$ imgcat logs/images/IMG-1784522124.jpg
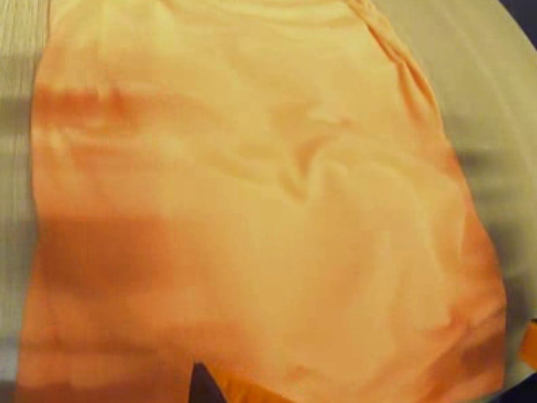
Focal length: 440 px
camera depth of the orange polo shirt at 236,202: 22 cm
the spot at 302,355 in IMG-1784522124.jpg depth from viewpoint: 20 cm
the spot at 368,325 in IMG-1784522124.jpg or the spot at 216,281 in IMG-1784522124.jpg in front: The spot at 216,281 in IMG-1784522124.jpg
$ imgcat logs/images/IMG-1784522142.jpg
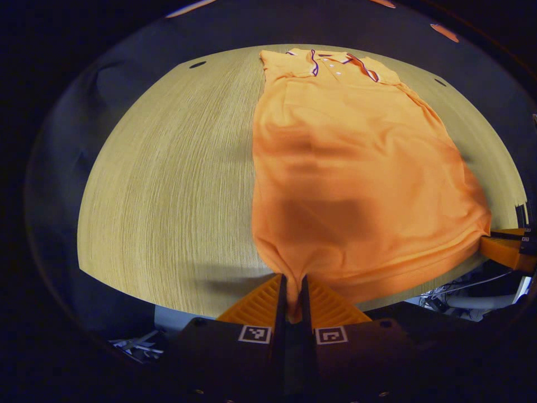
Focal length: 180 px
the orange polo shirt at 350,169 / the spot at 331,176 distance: 2 cm
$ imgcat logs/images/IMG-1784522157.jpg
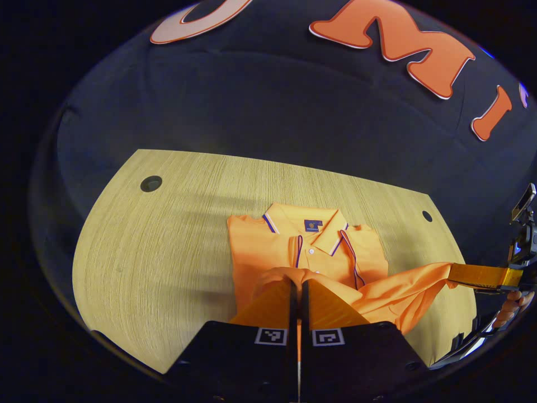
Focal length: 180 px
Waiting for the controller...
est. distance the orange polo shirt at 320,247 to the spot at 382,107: 37 cm
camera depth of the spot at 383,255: 31 cm
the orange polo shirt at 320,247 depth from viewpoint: 31 cm
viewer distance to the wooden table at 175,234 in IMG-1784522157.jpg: 30 cm
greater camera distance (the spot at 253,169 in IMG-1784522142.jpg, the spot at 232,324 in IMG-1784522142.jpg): The spot at 253,169 in IMG-1784522142.jpg
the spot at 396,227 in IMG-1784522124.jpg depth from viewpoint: 26 cm
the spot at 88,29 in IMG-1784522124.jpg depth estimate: 23 cm
